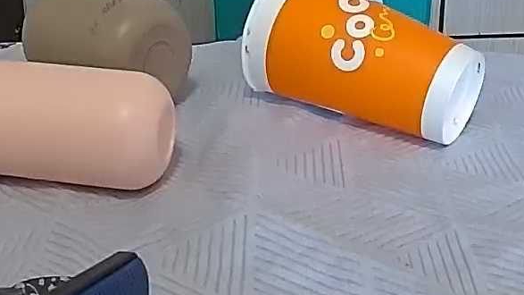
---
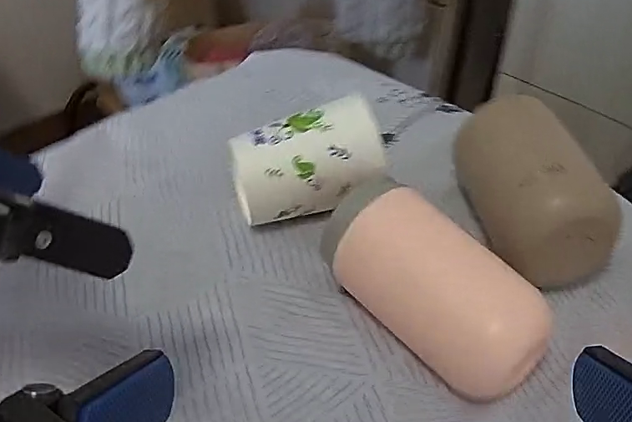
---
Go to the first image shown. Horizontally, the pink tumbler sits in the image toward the left.
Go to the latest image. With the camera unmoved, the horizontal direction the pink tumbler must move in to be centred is left.
